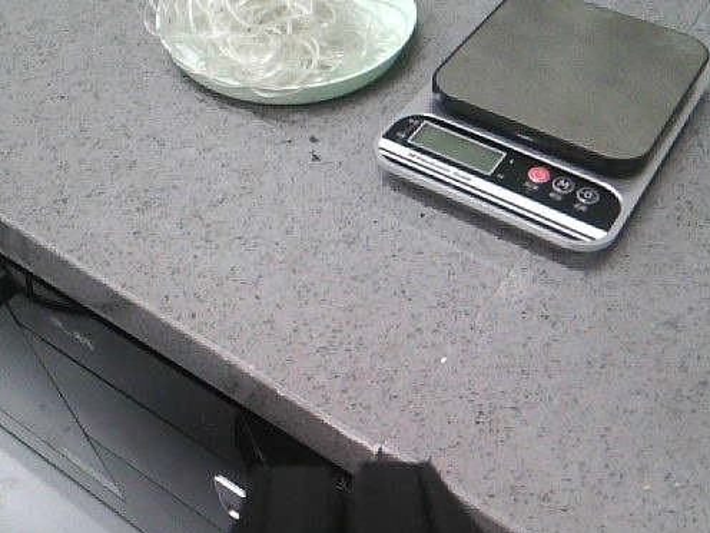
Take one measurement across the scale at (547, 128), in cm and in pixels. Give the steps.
Physical span ≈ 14.2 cm
Edges: (444, 62), (664, 159)
Span in pixels = √((664 - 444)² + (159 - 62)²) = 240 px
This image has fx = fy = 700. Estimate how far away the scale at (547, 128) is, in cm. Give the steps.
Depth = focal length × physical span / span in pixels = 700 × 14.2 / 240 = 41.4 cm
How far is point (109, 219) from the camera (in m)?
0.41
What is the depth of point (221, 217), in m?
0.41
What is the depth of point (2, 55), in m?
0.51
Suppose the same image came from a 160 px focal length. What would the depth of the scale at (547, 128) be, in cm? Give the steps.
Depth = focal length × physical span / span in pixels = 160 × 14.2 / 240 = 9.5 cm
